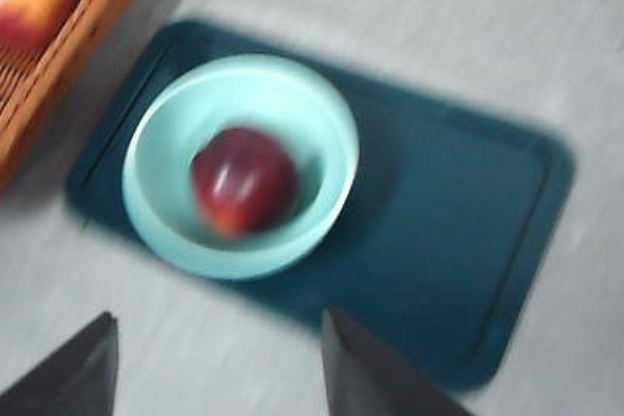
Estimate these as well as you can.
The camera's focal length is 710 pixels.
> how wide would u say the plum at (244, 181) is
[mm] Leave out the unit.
55
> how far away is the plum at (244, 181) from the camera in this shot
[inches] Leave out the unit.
14.2
